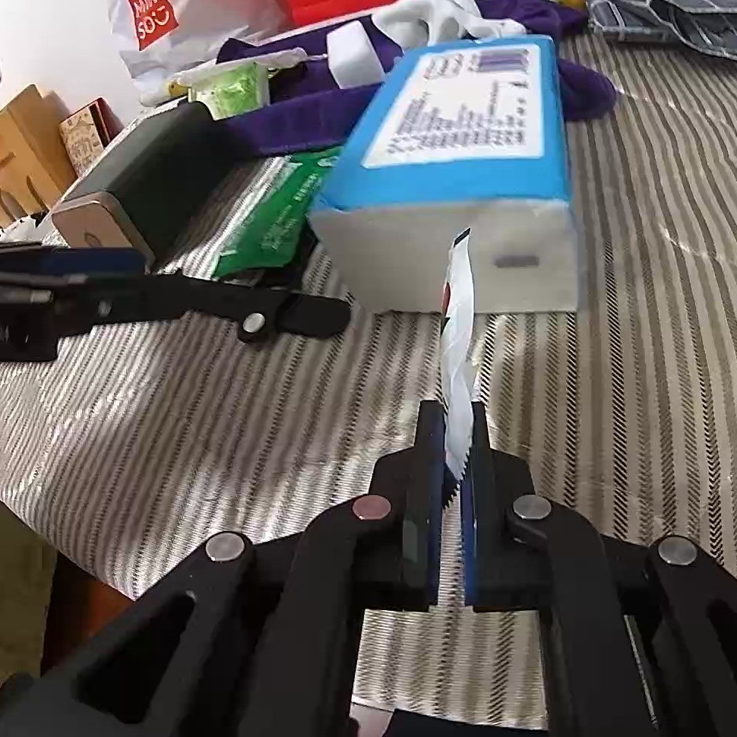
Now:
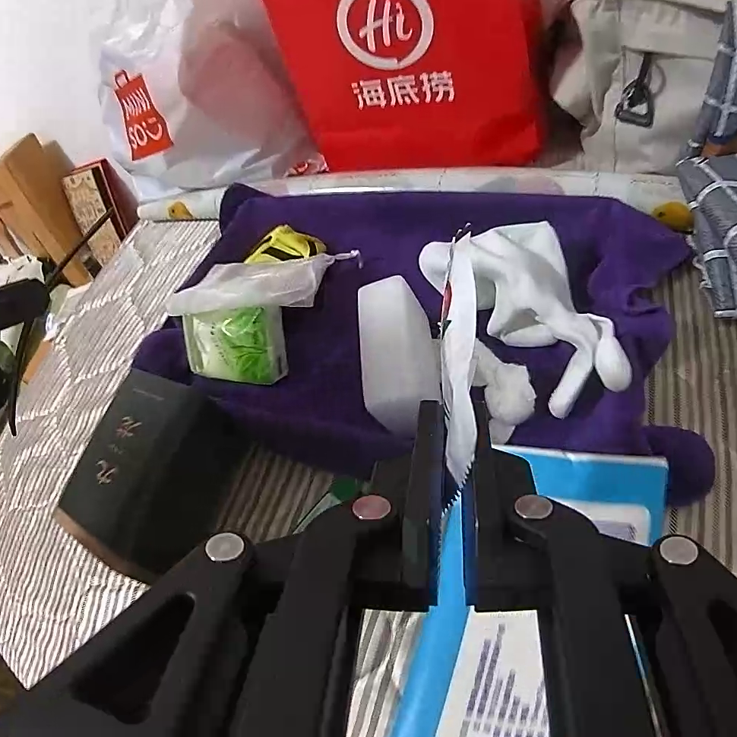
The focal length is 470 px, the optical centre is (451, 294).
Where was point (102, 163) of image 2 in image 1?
[98, 101]
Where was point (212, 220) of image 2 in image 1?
hidden
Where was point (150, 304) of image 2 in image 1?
hidden
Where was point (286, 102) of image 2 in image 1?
out of view
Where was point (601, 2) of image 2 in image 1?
out of view
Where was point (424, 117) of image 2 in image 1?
out of view
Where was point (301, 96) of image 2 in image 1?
out of view
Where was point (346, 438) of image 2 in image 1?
[315, 98]
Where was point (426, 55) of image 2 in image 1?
out of view
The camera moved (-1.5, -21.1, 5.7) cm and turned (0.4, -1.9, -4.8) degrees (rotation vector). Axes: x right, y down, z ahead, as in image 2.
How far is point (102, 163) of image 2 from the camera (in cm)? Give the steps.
Match in image 1: (98, 101)
Lens distortion: too large to triangulate
Depth ≈ 68.6 cm
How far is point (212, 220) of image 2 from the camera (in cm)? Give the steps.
Match in image 1: hidden, so can't triangulate
Depth ≈ 47.5 cm
